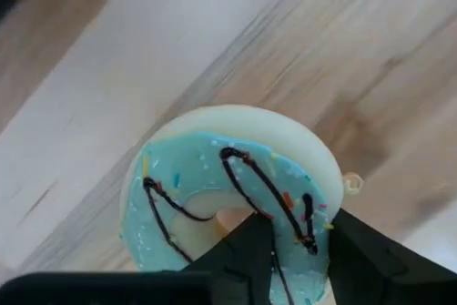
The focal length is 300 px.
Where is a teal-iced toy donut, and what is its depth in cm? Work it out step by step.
Location: (233, 157)
Edges: (135, 159), (327, 242)
Size in the image = √((327 − 135)² + (242 − 159)²) = 209 px
Actual size ≈ 6.7 cm
Distance = focal length × actual size ÷ size in the image = 300 × 6.7 ÷ 209 = 9.6 cm
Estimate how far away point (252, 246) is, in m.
0.071
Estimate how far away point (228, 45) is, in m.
0.120
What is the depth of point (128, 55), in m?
0.120
